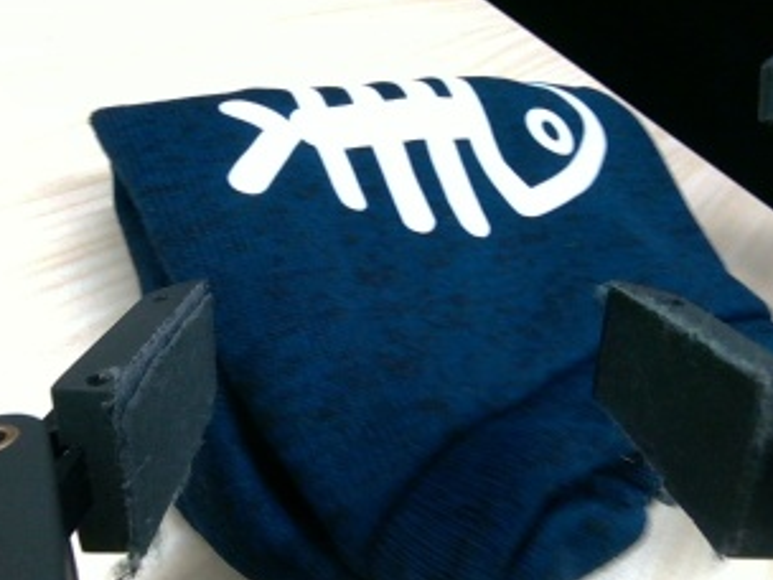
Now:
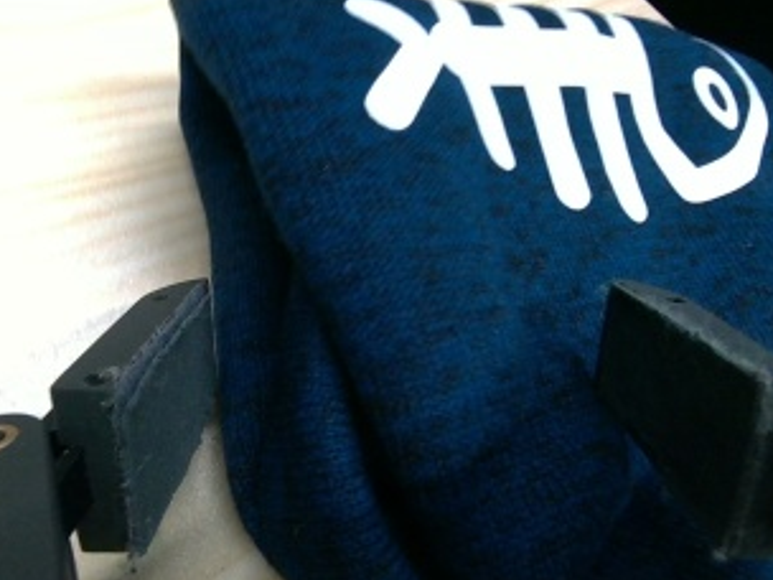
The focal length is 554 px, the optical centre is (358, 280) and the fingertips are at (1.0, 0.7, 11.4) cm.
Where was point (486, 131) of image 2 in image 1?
[338, 183]
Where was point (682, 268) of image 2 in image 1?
[522, 268]
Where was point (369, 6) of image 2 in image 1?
[238, 106]
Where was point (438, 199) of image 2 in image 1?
[286, 239]
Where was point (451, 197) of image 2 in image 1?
[298, 236]
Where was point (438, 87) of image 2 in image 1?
[294, 157]
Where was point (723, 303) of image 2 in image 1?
[555, 293]
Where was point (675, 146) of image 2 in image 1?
[512, 173]
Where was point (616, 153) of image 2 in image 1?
[458, 186]
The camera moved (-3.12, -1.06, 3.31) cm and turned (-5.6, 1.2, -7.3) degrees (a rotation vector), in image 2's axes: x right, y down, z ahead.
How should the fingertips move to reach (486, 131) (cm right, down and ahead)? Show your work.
Same point in image 1: (338, 183)
Lens distortion: small
Corrected for the turn = (338, 183) rotated by (5.6, -1.2, 7.3) degrees = (342, 124)
Parallax in x = 342 - 486 = -144 px
Pixels from centre = 342 - 358 = -16 px
Depth = (focal length × move right - pixels from centre × move ahead) / parallax = (554 × (-3.12) - (-16) × 3.31) / (-144) = (-1728.48 - (-52.96)) / (-144) = -1675.52 / (-144) = 11.6 cm
Right of the camera = (x - centre x) × depth / focal length = (486 - 358) × 11.6 / 554 = 2.7 cm
Down from the camera = (y - centre y) × depth / focal length = (131 - 280) × 11.6 / 554 = -3.1 cm
Offset = (right, down, depth) - fingertips = (2.7, -3.1, 11.6) - (1.0, 0.7, 11.4) = (1.7, -3.8, 0.2) cm
Between the fingers? no
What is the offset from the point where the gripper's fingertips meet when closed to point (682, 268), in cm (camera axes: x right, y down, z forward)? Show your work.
Same point in image 1: (522, 268)
Lens distortion: small
Corrected for the turn = (522, 268) rotated by (5.6, -1.2, 7.3) degrees = (514, 234)
Parallax in x = 514 - 682 = -168 px
Pixels from centre = 514 - 358 = 156 px
Depth = (focal length × move right - pixels from centre × move ahead) / parallax = (554 × (-3.12) - 156 × 3.31) / (-168) = (-1728.48 - 516.36) / (-168) = -2244.84 / (-168) = 13.4 cm
Right of the camera = (x - centre x) × depth / focal length = (682 - 358) × 13.4 / 554 = 7.8 cm
Down from the camera = (y - centre y) × depth / focal length = (268 - 280) × 13.4 / 554 = -0.3 cm
Offset = (right, down, depth) - fingertips = (7.8, -0.3, 13.4) - (1.0, 0.7, 11.4) = (6.8, -1.0, 2.0) cm
Between the fingers? no
